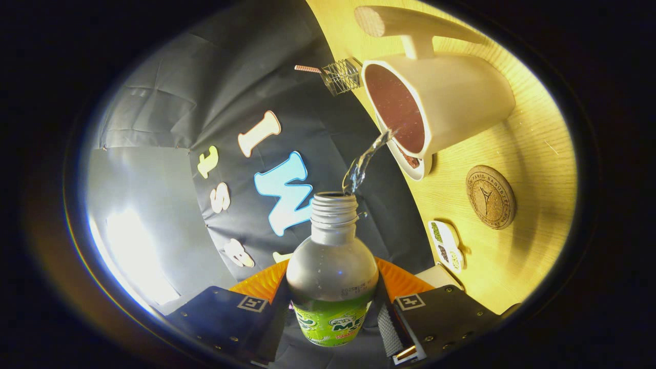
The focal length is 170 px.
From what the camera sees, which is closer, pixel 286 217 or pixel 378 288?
pixel 378 288

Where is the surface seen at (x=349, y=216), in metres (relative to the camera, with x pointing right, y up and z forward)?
(0.010, -0.017, 0.098)

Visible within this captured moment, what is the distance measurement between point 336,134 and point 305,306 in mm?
676

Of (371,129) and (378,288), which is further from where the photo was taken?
(371,129)

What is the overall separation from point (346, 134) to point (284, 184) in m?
0.367

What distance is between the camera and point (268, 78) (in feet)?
2.263

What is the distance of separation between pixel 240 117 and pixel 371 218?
3.149ft

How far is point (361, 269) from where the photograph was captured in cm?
9.3

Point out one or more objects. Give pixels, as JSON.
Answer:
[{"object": "white saucer", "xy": [415, 166]}, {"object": "white cup", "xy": [441, 105]}, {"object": "table", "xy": [533, 257]}, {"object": "round cork coaster", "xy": [490, 198]}, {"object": "clear bottle", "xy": [332, 272]}]

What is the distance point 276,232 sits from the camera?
75.4 cm

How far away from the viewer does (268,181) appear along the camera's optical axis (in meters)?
0.754

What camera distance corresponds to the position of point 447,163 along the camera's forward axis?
0.674 ft

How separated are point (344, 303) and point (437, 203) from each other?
30.7 centimetres

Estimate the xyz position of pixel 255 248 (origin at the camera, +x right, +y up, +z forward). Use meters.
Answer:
(-0.421, -0.362, 0.803)

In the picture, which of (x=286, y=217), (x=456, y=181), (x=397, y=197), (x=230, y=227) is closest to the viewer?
(x=456, y=181)

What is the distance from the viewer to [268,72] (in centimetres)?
64.8

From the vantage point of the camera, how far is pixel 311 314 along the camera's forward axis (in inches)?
3.62

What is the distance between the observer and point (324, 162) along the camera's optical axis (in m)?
0.678
